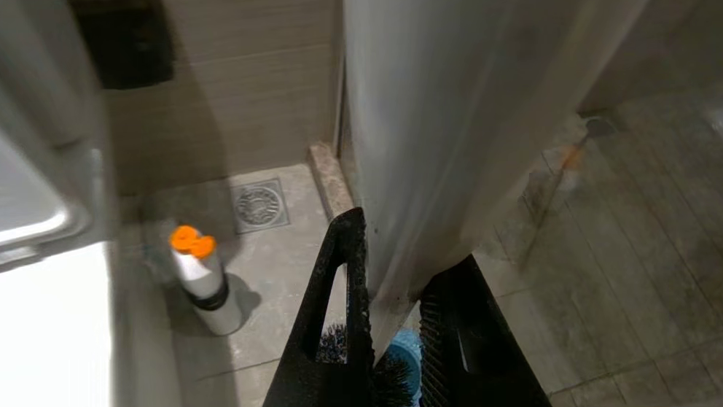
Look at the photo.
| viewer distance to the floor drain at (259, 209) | 86.3 cm |
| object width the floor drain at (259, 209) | 9.3 cm |
